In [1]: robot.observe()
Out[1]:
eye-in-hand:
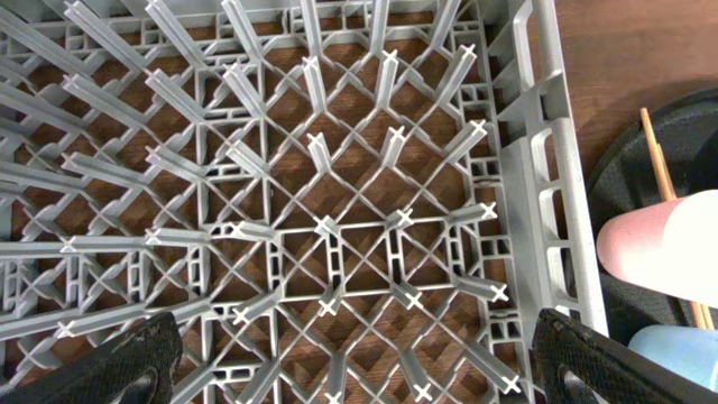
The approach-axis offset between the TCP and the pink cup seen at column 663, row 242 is five inches.
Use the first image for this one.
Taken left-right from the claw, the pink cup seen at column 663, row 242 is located eight inches to the right.
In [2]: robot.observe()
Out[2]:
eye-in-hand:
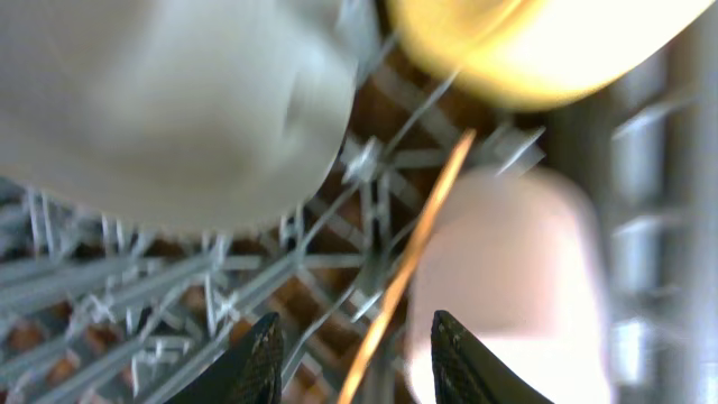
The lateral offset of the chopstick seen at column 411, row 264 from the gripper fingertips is one inch to the right.
